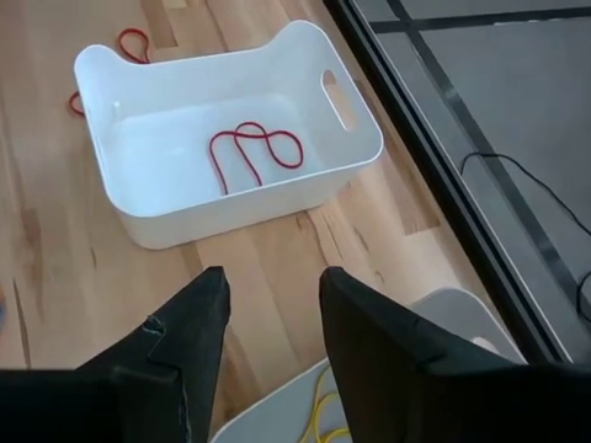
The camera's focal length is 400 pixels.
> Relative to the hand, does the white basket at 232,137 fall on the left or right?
left
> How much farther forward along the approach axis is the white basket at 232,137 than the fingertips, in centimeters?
26.7 centimeters
